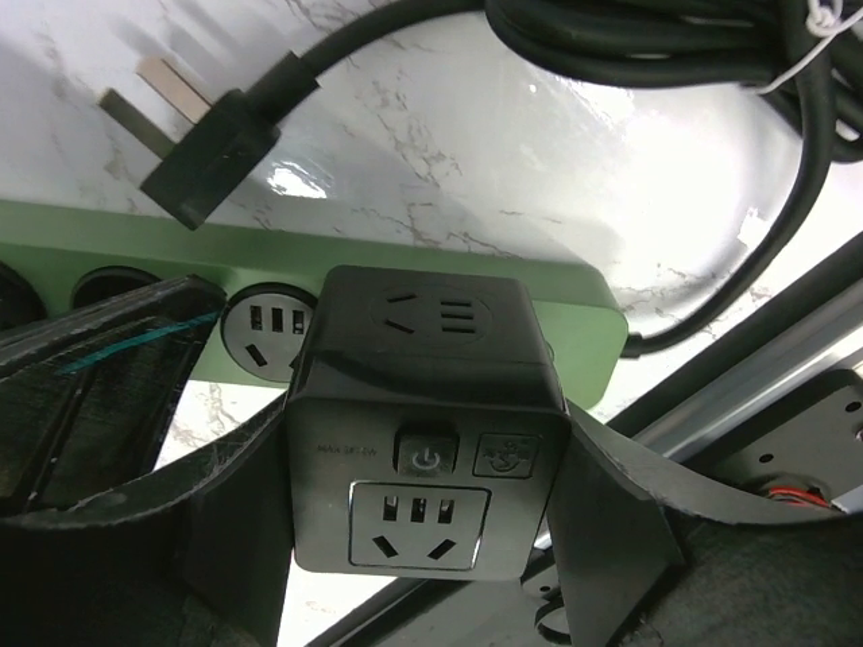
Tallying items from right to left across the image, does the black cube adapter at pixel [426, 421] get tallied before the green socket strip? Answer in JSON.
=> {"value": "yes"}
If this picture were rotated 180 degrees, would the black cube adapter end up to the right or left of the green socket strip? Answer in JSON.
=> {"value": "left"}
